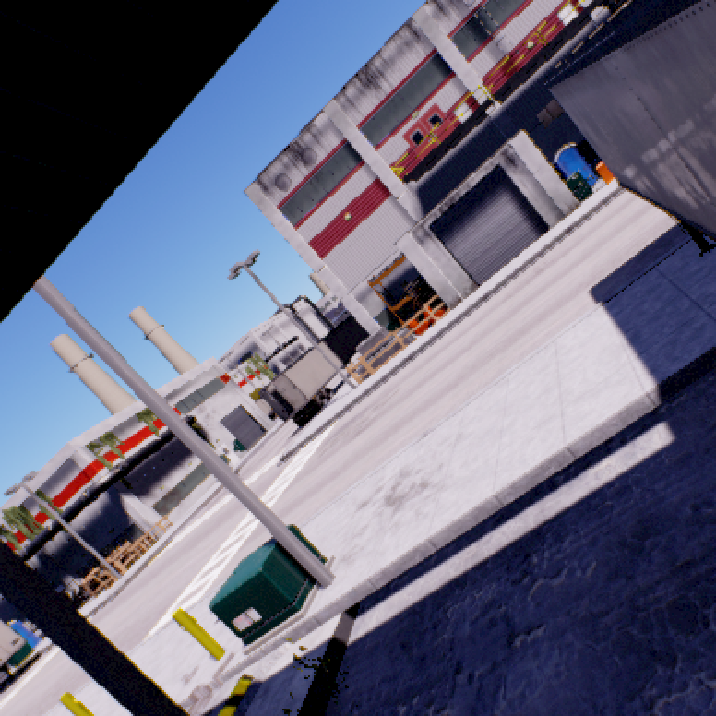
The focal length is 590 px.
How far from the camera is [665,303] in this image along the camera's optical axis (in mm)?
9008

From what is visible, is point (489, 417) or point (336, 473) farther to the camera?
point (336, 473)

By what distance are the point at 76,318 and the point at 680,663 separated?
9300 millimetres

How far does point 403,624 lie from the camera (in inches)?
326

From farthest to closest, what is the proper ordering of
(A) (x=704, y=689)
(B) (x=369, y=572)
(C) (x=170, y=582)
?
(C) (x=170, y=582)
(B) (x=369, y=572)
(A) (x=704, y=689)

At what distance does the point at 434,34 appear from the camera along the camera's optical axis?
36129mm

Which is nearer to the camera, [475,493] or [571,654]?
[571,654]

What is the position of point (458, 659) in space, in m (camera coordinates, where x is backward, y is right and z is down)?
(-6.72, 1.20, 3.48)

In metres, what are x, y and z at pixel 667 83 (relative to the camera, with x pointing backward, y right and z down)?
(-4.23, 2.39, -2.12)

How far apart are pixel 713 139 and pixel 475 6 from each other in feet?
121

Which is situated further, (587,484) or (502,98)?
(502,98)

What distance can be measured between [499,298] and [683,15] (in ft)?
74.8

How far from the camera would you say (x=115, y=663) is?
23.3 ft

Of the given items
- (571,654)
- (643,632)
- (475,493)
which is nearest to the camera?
(643,632)

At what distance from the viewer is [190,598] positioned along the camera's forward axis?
2039 centimetres

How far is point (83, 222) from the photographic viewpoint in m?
5.60

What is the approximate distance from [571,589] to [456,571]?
7.80 ft

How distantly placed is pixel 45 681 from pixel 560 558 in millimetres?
32165

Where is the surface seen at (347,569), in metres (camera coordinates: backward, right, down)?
(-10.14, -0.09, 3.57)

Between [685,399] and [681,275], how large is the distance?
3331 millimetres

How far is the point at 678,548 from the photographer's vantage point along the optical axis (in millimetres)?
5361

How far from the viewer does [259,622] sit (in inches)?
404

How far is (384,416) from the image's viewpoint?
72.0ft
